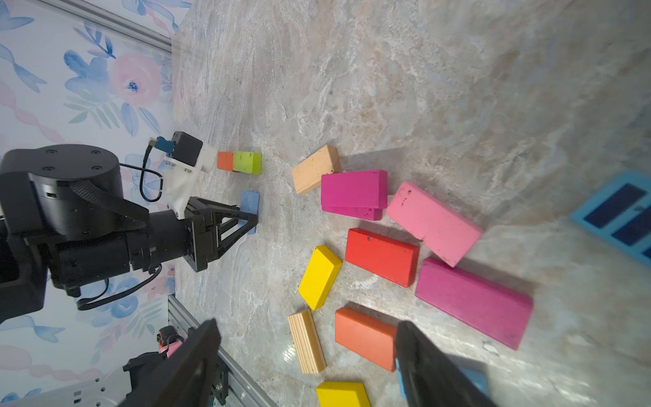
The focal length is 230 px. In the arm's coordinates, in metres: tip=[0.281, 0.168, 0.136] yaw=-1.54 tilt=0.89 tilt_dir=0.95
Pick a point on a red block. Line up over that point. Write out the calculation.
Red block: at (385, 256)
Where the gripper would land: (415, 278)
Gap right in the picture ≈ -0.024 m
Gap up in the picture ≈ 0.012 m
Picture right, in the arm's axes = (cos(yaw), sin(yaw)) = (cos(-1.54), sin(-1.54)) = (0.031, -1.000)
Picture up, in the arm's axes = (-sin(yaw), cos(yaw)) = (1.000, 0.031)
Move = gap right · picture right + gap up · picture up = -0.024 · (0.031, -1.000) + 0.012 · (1.000, 0.031) = (0.011, 0.024) m
New position = tip + move = (0.281, 0.168) + (0.011, 0.024) = (0.292, 0.192) m
Distance to move = √(0.011² + 0.024²) = 0.026 m
Lined up to begin with (within 0.02 m)? 0.026 ≥ 0.02, so no
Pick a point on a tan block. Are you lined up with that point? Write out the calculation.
Tan block: at (322, 163)
Where the gripper would land: (415, 278)
Gap right in the picture ≈ -0.093 m
Gap up in the picture ≈ 0.095 m
Picture right, in the arm's axes = (cos(yaw), sin(yaw)) = (cos(-1.54), sin(-1.54)) = (0.031, -1.000)
Picture up, in the arm's axes = (-sin(yaw), cos(yaw)) = (1.000, 0.031)
Move = gap right · picture right + gap up · picture up = -0.093 · (0.031, -1.000) + 0.095 · (1.000, 0.031) = (0.092, 0.096) m
New position = tip + move = (0.281, 0.168) + (0.092, 0.096) = (0.373, 0.264) m
Distance to move = √(0.092² + 0.096²) = 0.133 m
Lined up (within 0.02 m)? 0.133 ≥ 0.02, so no
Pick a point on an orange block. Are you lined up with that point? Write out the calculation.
Orange block: at (362, 334)
Where the gripper would land: (415, 278)
Gap right in the picture ≈ -0.048 m
Gap up in the picture ≈ -0.057 m
Picture right, in the arm's axes = (cos(yaw), sin(yaw)) = (cos(-1.54), sin(-1.54)) = (0.031, -1.000)
Picture up, in the arm's axes = (-sin(yaw), cos(yaw)) = (1.000, 0.031)
Move = gap right · picture right + gap up · picture up = -0.048 · (0.031, -1.000) + (-0.057) · (1.000, 0.031) = (-0.058, 0.046) m
New position = tip + move = (0.281, 0.168) + (-0.058, 0.046) = (0.223, 0.214) m
Distance to move = √((-0.058)² + 0.046²) = 0.074 m
Lined up (within 0.02 m)? 0.074 ≥ 0.02, so no
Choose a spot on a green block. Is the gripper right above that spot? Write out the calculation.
Green block: at (247, 161)
Where the gripper would land: (415, 278)
Gap right in the picture ≈ -0.241 m
Gap up in the picture ≈ 0.115 m
Picture right, in the arm's axes = (cos(yaw), sin(yaw)) = (cos(-1.54), sin(-1.54)) = (0.031, -1.000)
Picture up, in the arm's axes = (-sin(yaw), cos(yaw)) = (1.000, 0.031)
Move = gap right · picture right + gap up · picture up = -0.241 · (0.031, -1.000) + 0.115 · (1.000, 0.031) = (0.108, 0.245) m
New position = tip + move = (0.281, 0.168) + (0.108, 0.245) = (0.389, 0.413) m
Distance to move = √(0.108² + 0.245²) = 0.268 m
Lined up (within 0.02 m)? 0.268 ≥ 0.02, so no
